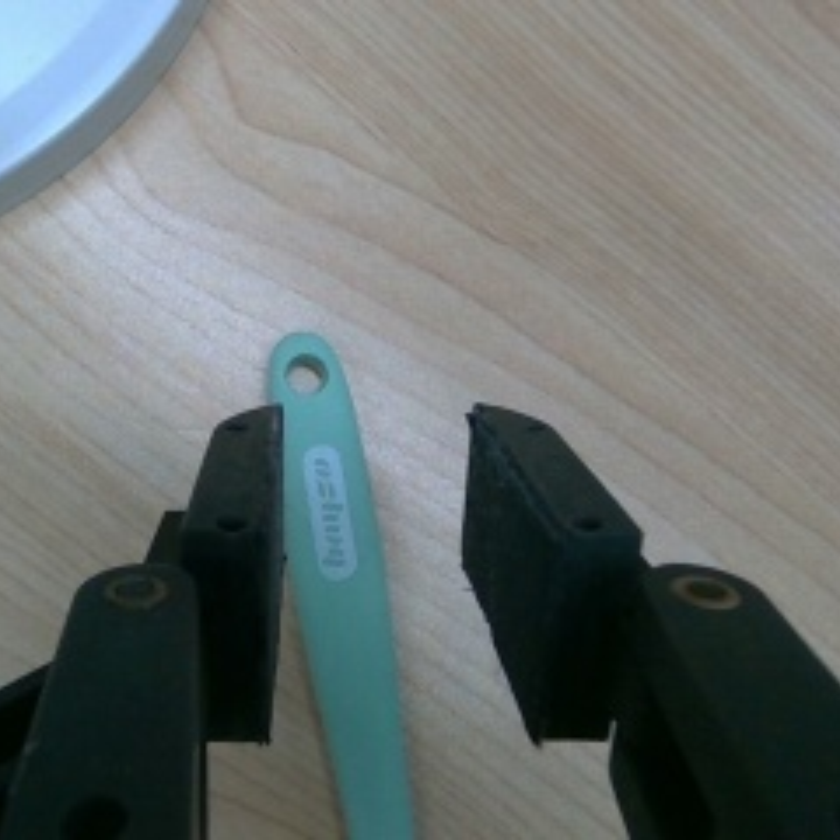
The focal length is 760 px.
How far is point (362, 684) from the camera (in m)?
0.142
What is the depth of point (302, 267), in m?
0.154
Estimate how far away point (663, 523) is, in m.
0.154
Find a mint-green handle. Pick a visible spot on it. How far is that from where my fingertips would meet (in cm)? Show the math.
Where the fingertips would meet: at (373, 463), depth ≈ 11.2 cm
Mint-green handle: at (334, 540), depth ≈ 14.4 cm
Forward = object depth − fingertip depth = 14.4 − 11.2 = 3.2 cm
Right of the fingertips ≈ -0.5 cm
Down from the fingertips ≈ 1.6 cm
Total distance = √(forward² + right² + down²) = √(3.2² + (-0.5)² + 1.6²) = 3.6 cm
